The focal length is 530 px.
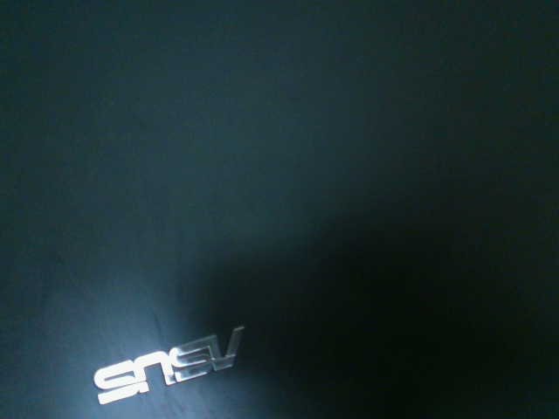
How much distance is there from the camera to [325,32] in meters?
0.229

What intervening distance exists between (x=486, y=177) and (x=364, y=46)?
0.248 ft

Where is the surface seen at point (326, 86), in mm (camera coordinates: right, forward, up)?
(19, 227, 50)

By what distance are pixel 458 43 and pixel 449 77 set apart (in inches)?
0.62

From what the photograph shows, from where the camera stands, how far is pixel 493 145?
224 millimetres

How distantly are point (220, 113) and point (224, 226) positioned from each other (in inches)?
1.89

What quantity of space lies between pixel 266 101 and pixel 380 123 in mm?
49

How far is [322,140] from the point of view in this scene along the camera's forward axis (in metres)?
0.224

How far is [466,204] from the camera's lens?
22.1 cm

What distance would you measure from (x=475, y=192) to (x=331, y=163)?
61 millimetres

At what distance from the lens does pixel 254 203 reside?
219 millimetres

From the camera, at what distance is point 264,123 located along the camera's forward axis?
0.224m

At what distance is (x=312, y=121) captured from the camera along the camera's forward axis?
0.225m

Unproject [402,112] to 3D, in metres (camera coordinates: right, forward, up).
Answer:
(0.052, 0.226, 0.039)

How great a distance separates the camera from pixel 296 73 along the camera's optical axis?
22.7 cm

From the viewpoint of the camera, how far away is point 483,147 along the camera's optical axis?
0.734ft

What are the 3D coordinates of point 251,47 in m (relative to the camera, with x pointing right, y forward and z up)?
(-0.013, 0.228, 0.067)
